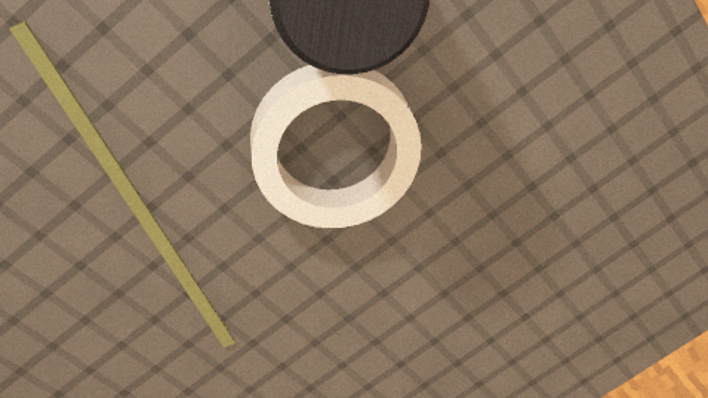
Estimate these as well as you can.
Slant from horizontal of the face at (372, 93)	0°
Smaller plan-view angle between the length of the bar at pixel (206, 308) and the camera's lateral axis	69°
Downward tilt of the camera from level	58°
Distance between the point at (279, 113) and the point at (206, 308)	0.17 metres
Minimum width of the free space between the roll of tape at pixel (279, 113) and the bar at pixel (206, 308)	0.08 metres
